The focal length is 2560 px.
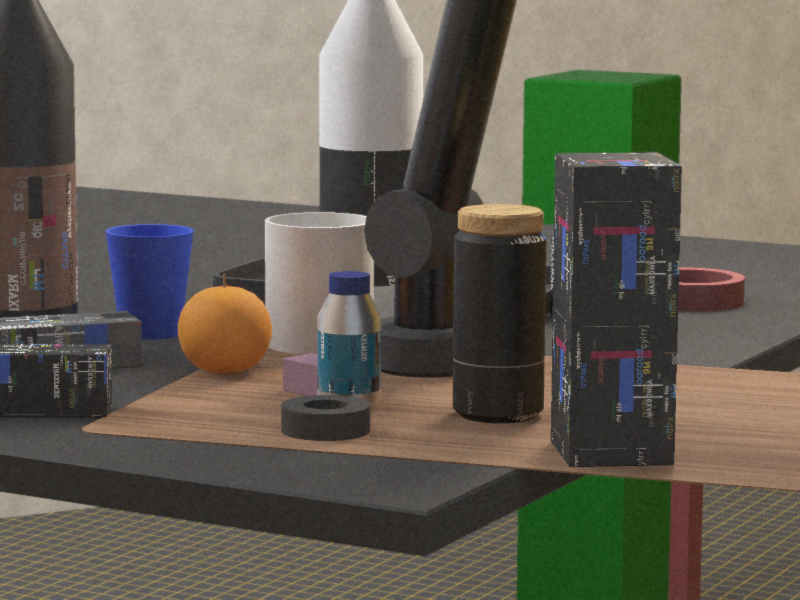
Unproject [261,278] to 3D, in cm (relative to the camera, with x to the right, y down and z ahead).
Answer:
(-13.1, -2.0, 242.6)

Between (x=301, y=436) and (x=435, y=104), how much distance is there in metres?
0.315

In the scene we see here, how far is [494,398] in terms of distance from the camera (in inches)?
71.60

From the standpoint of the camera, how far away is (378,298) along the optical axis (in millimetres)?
2168

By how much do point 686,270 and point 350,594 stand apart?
2.140 metres

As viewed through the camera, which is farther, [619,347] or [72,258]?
[72,258]

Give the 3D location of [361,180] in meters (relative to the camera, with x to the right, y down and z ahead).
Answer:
(-0.032, -0.100, 2.150)

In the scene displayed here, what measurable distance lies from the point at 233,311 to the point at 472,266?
238 millimetres

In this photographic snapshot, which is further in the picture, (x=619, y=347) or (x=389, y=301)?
(x=389, y=301)

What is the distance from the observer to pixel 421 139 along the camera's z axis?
77.39 inches

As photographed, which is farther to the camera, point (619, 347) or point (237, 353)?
point (237, 353)

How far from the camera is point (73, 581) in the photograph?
4473 millimetres

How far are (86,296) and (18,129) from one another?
34.9cm

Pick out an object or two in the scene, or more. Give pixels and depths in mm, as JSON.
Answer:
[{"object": "bottle", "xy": [349, 340], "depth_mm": 1843}, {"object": "box", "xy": [615, 308], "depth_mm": 1683}]

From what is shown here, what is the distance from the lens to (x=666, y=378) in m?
1.695

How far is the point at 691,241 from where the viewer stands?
2.692 metres

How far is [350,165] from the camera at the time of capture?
2.151m

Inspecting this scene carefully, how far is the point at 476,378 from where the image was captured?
1821 millimetres
